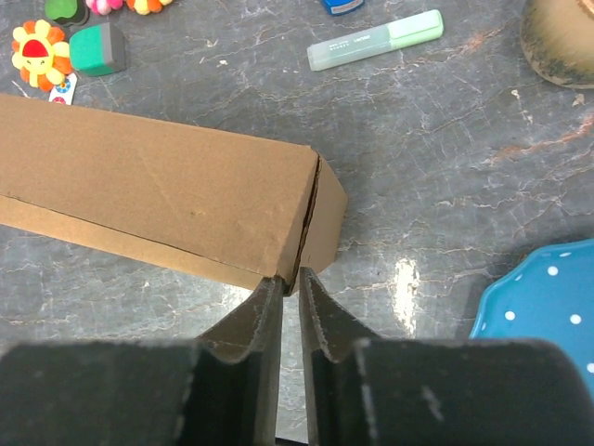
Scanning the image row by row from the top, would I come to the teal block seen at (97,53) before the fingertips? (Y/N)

Y

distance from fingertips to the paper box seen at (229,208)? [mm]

38mm

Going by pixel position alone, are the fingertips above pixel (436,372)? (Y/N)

Y

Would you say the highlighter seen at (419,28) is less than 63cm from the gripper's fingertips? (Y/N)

Y

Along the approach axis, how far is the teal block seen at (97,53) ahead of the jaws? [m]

0.285m

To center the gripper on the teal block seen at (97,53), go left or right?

left

